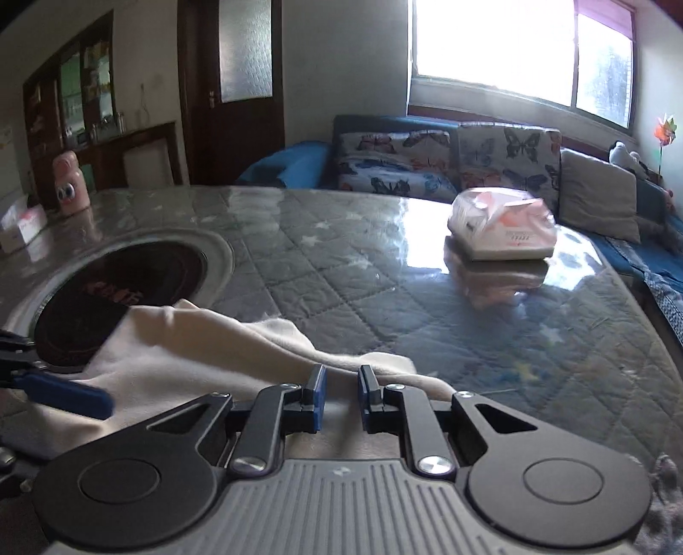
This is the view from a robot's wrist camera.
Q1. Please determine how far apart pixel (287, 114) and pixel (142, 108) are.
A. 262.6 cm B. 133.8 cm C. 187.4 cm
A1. B

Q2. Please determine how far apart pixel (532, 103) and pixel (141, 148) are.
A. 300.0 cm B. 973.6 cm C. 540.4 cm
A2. A

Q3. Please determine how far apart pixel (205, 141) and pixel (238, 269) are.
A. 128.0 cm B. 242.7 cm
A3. B

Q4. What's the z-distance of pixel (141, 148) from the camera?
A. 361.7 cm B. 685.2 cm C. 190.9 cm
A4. C

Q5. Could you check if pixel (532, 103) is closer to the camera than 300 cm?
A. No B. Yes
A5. B

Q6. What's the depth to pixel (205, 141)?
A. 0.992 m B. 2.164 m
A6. B

